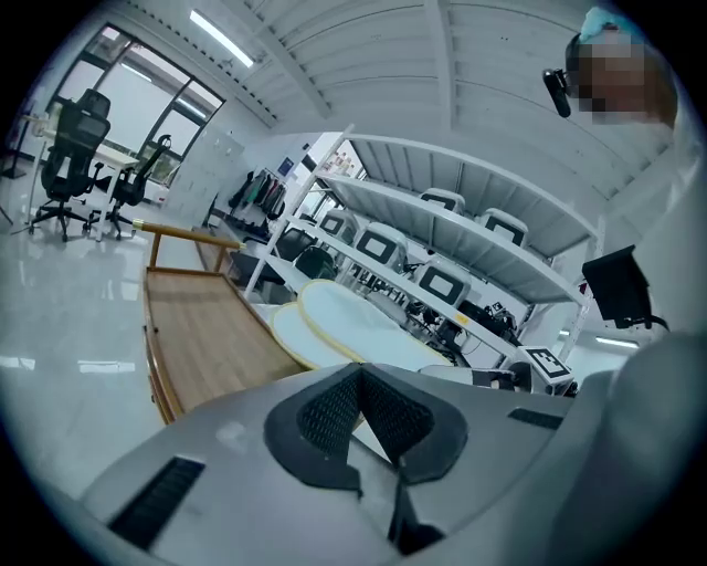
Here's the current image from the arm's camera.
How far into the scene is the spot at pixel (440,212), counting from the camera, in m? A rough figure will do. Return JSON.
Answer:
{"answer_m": 0.78}
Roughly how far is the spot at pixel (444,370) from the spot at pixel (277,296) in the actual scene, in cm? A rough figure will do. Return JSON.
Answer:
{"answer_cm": 207}
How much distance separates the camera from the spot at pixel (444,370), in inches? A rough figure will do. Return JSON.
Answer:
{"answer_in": 6}
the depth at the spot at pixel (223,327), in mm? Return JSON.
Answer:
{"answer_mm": 350}
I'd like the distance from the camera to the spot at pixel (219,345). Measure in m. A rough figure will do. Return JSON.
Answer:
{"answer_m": 0.30}
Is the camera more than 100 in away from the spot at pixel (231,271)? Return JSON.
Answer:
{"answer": false}
